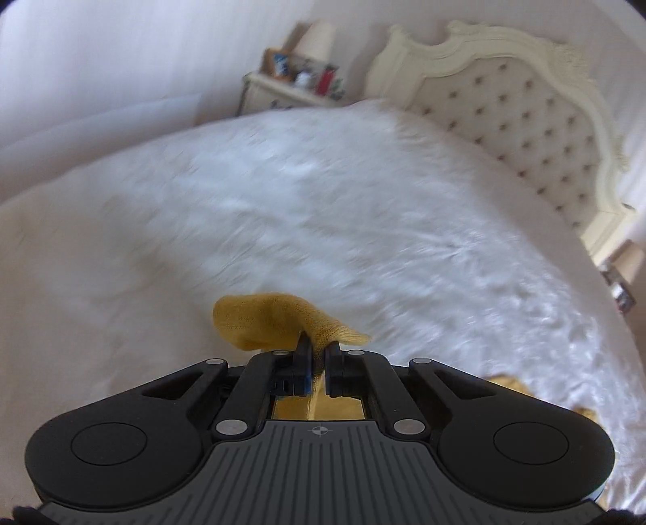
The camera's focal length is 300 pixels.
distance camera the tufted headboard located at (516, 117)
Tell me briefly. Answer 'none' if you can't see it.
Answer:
114.7cm or so.
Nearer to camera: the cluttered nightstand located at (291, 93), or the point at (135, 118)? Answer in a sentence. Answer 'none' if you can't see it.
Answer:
The point at (135, 118) is in front.
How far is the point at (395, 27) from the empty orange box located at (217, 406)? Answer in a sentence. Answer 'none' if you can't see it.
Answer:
none
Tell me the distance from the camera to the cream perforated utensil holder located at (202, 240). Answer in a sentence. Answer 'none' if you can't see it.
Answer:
none
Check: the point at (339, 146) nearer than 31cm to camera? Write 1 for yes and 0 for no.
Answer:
0
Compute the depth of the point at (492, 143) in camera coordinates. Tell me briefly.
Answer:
Depth: 128.0cm.
